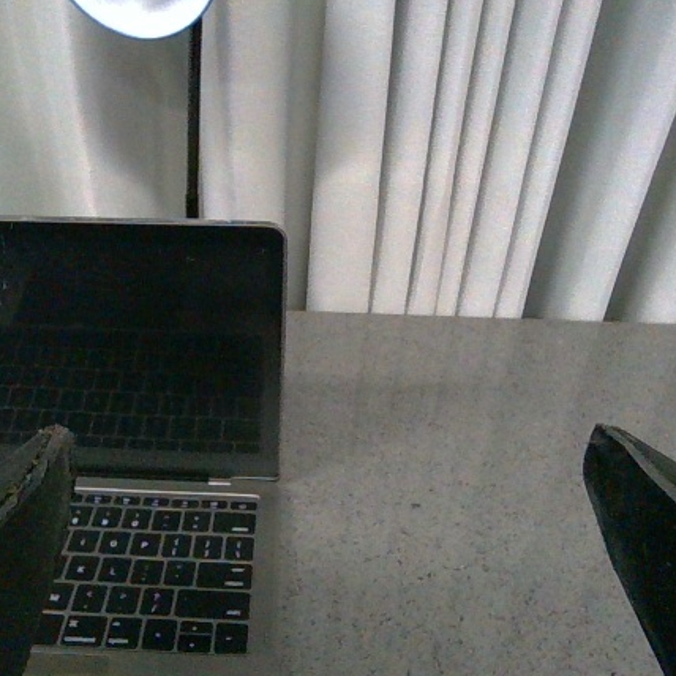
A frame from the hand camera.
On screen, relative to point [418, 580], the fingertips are higher.
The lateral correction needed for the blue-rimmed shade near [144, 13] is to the left.
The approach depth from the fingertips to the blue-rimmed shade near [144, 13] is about 36.1 cm.
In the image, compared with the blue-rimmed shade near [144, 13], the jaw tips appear lower.
